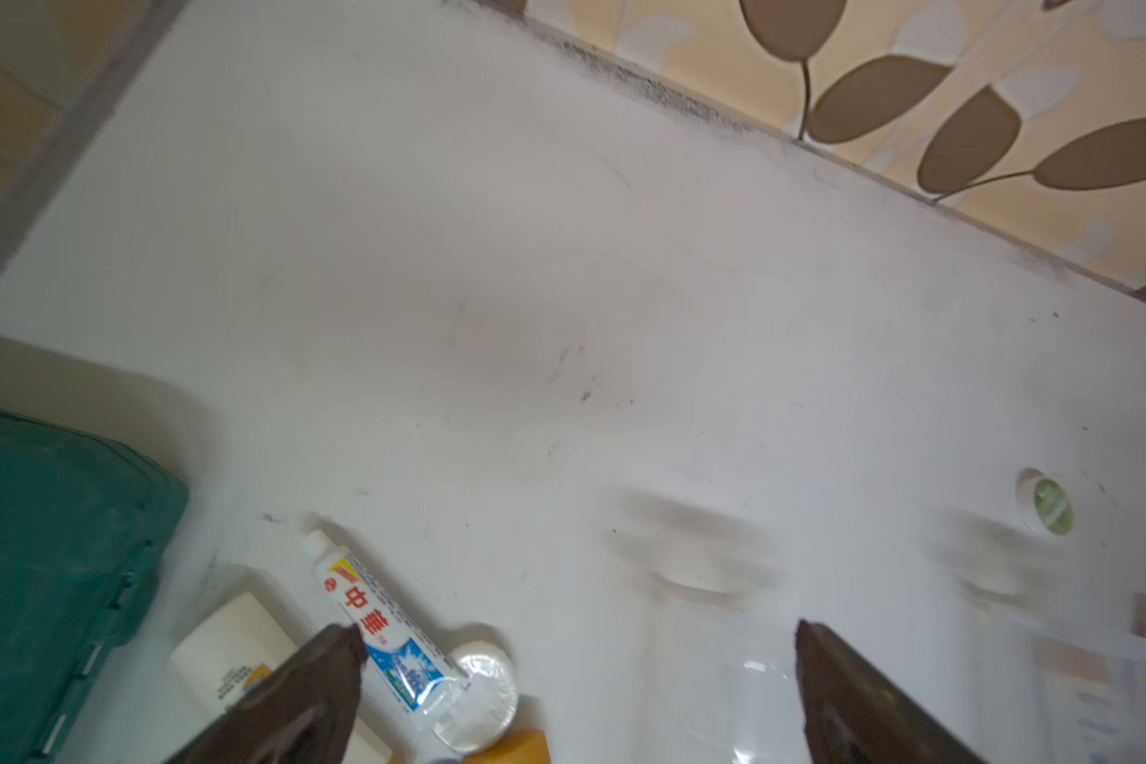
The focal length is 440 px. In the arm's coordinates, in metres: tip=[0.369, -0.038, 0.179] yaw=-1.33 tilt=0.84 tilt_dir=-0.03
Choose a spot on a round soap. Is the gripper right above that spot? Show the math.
Round soap: pixel (483, 690)
Going straight down, the gripper lands at: (491, 590)
Error right in the image ≈ -0.002 m
Error up in the image ≈ -0.044 m
Image right, in the arm's axes = (cos(yaw), sin(yaw)) = (cos(-1.33), sin(-1.33)) = (0.238, -0.971)
Image up, in the arm's axes = (-sin(yaw), cos(yaw)) = (0.971, 0.238)
Move = error right × image right + error up × image up = -0.002 × (0.238, -0.971) + (-0.044) × (0.971, 0.238) = (-0.043, -0.009) m
Goal = tip + move = (0.369, -0.038) + (-0.043, -0.009) = (0.326, -0.047) m
Length of the move = √((-0.043)² + (-0.009)²) = 0.044 m
Lined up (within 0.02 m)? 0.044 ≥ 0.02, so no
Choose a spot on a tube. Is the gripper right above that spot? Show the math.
Tube: pixel (377, 626)
Going straight down, the gripper lands at: (491, 590)
Error right in the image ≈ -0.055 m
Error up in the image ≈ -0.013 m
Image right, in the arm's axes = (cos(yaw), sin(yaw)) = (cos(-1.33), sin(-1.33)) = (0.238, -0.971)
Image up, in the arm's axes = (-sin(yaw), cos(yaw)) = (0.971, 0.238)
Move = error right × image right + error up × image up = -0.055 × (0.238, -0.971) + (-0.013) × (0.971, 0.238) = (-0.026, 0.050) m
Goal = tip + move = (0.369, -0.038) + (-0.026, 0.050) = (0.343, 0.012) m
Length of the move = √((-0.026)² + 0.050²) = 0.056 m
Lined up (within 0.02 m)? 0.056 ≥ 0.02, so no
